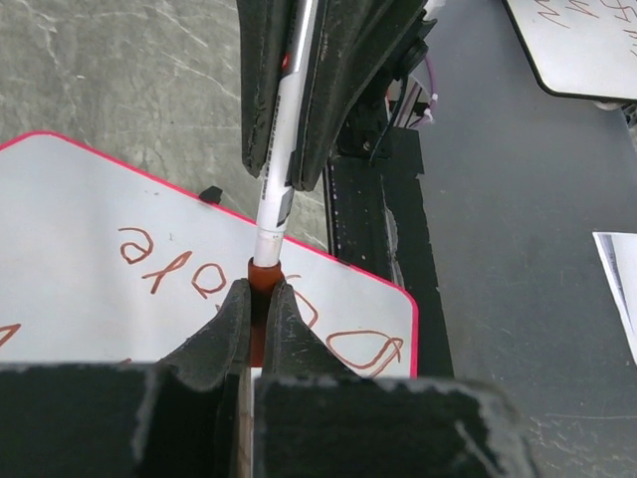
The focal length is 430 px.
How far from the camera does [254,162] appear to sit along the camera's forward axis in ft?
0.405

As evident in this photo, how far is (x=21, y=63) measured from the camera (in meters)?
0.451

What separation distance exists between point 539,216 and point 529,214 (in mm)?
17

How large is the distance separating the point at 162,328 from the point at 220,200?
0.186 m

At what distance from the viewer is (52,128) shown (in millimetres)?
435

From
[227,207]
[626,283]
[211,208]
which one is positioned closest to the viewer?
[211,208]

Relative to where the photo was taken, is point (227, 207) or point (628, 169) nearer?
point (227, 207)

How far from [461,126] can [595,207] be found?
0.721 feet

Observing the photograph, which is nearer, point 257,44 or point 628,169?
point 257,44

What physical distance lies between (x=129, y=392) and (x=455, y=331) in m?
0.488

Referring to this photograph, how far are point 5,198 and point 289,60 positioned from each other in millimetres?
328

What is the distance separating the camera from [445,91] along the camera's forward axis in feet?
2.044

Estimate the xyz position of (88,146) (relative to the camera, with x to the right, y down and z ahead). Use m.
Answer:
(-0.235, -0.094, 0.420)

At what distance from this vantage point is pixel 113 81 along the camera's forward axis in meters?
0.476

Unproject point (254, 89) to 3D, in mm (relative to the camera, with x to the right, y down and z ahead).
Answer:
(-17, -39, 111)

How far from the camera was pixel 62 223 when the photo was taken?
1.086 ft

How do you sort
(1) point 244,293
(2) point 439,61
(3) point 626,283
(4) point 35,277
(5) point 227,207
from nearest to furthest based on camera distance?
(1) point 244,293 → (4) point 35,277 → (5) point 227,207 → (3) point 626,283 → (2) point 439,61

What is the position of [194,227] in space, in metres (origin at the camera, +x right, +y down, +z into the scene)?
(-0.115, -0.011, 0.390)

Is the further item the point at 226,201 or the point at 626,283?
the point at 626,283

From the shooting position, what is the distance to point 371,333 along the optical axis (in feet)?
1.226

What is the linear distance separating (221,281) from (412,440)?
1.084 feet

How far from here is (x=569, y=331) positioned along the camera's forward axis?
1.744ft

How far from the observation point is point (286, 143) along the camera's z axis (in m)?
0.118
